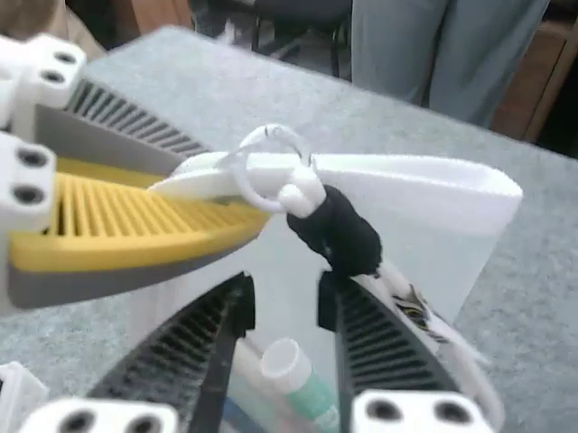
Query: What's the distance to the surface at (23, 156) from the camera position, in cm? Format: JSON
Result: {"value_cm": 9.7}
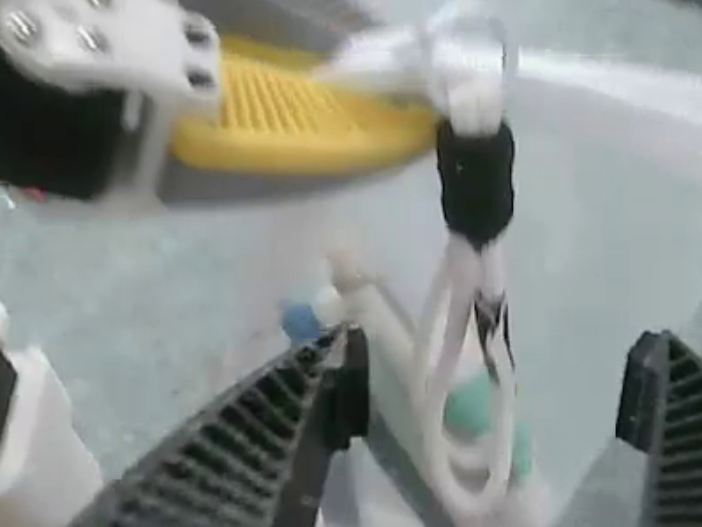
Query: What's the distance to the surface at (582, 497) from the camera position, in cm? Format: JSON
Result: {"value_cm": 33.7}
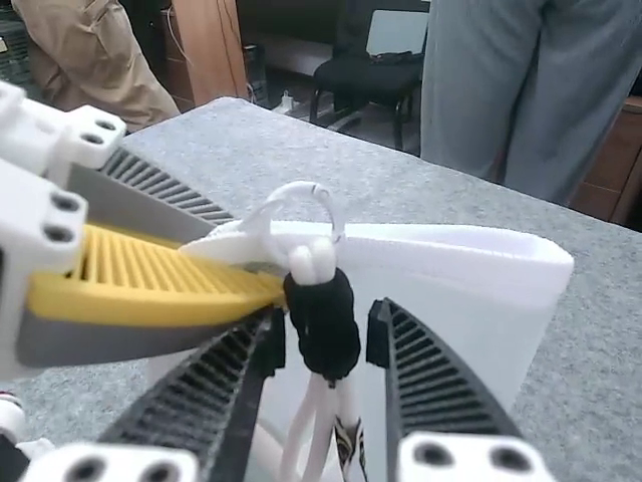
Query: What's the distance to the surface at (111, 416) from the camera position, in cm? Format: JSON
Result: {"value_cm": 32.2}
